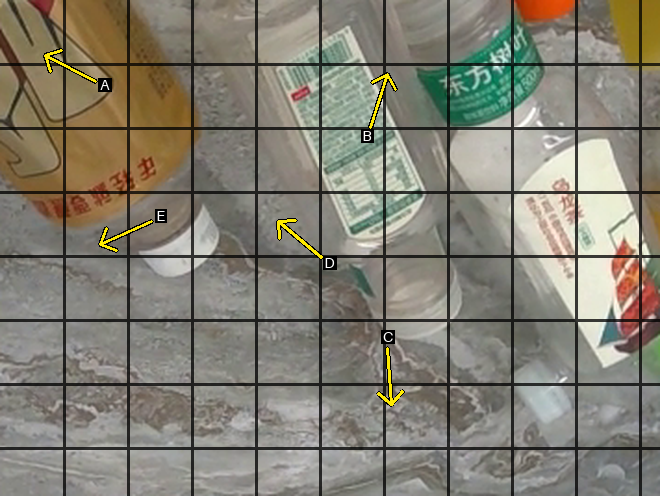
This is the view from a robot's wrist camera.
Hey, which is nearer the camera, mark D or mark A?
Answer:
mark A
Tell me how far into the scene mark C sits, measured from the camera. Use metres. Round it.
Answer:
0.41 metres
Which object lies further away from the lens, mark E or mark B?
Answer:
mark E
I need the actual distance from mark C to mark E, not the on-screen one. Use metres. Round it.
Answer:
0.19 metres
